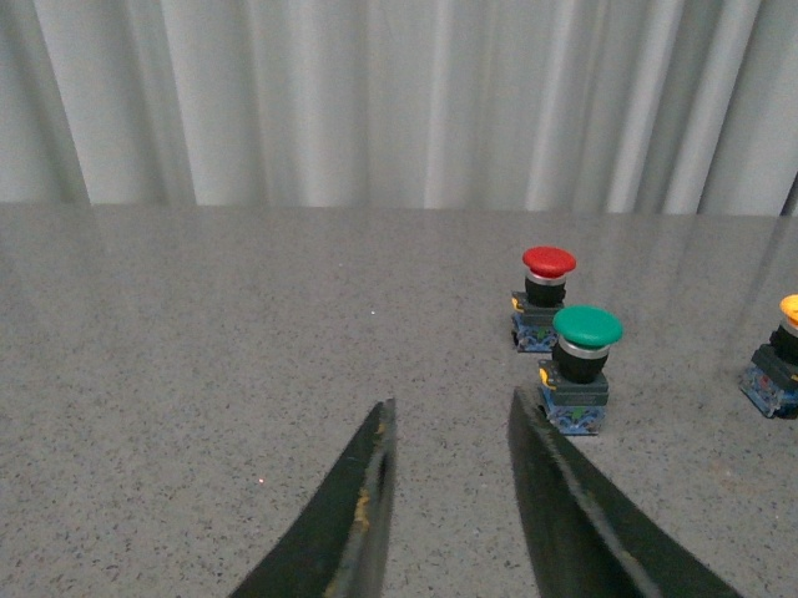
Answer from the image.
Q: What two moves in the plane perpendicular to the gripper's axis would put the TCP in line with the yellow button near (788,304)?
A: Right 8.9in and down 3.1in.
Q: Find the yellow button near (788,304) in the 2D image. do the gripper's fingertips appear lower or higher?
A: Lower.
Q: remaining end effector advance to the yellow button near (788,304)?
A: 7.1in.
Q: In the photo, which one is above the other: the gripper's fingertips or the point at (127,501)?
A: The gripper's fingertips.
